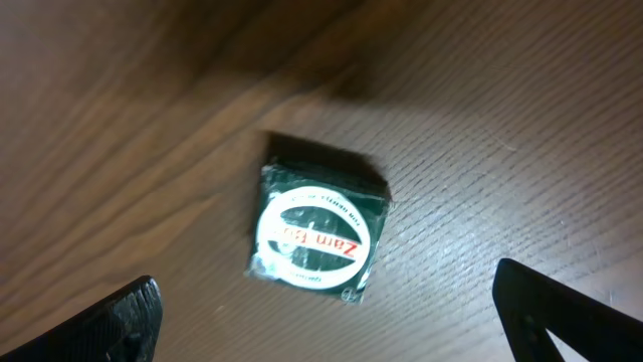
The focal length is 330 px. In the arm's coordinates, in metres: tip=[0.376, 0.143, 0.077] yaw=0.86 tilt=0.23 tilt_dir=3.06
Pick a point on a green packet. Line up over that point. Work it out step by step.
Green packet: at (323, 207)
Spot straight below the gripper: (336, 220)
Gap right in the picture: about -0.007 m
Gap up in the picture: about 0.006 m
Picture right, in the arm's axes = (cos(yaw), sin(yaw)) = (cos(0.86), sin(0.86)) = (0.652, 0.758)
Picture up, in the arm's axes = (-sin(yaw), cos(yaw)) = (-0.758, 0.652)
Move = gap right * picture right + gap up * picture up = -0.007 * (0.652, 0.758) + 0.006 * (-0.758, 0.652) = (-0.009, -0.001) m
Goal = tip + move = (0.376, 0.143) + (-0.009, -0.001) = (0.367, 0.142) m
Length of the move = sqrt((-0.009)^2 + (-0.001)^2) = 0.009 m
Already lined up (within 0.02 m)? 0.009 < 0.02, so yes
